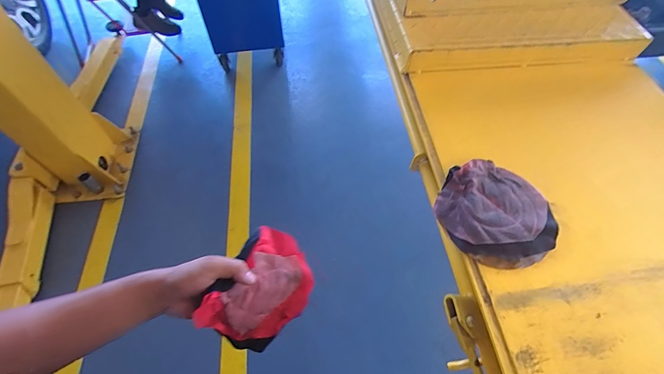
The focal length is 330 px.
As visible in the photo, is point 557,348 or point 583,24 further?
point 583,24

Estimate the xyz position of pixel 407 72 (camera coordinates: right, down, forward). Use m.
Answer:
(0.148, -0.224, 0.639)

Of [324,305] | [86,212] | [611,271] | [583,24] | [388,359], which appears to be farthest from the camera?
[86,212]

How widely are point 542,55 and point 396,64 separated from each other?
28.4cm

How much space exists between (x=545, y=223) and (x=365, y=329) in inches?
40.95

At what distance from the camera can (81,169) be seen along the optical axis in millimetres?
1575

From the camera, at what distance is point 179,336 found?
1137mm

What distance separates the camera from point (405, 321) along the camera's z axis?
4.374 feet

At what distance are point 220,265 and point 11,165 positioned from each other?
1849 millimetres

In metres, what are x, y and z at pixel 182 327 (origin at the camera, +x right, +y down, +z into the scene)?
(-0.520, 0.488, 1.137)

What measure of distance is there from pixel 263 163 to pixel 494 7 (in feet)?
5.79

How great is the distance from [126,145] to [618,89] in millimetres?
2186

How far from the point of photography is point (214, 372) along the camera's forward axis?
3.726ft

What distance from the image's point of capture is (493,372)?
0.43 meters

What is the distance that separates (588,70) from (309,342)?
1273 millimetres

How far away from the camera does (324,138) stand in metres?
2.17

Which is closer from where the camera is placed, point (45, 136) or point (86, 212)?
point (45, 136)

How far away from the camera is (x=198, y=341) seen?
1.15 metres

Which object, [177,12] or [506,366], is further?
[177,12]

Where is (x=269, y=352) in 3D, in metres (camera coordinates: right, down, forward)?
(-0.255, 0.677, 1.341)

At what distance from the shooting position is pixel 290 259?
0.48 metres

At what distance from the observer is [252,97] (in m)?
2.21

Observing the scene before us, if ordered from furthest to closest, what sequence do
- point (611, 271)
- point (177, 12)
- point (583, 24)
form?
point (177, 12) > point (583, 24) > point (611, 271)
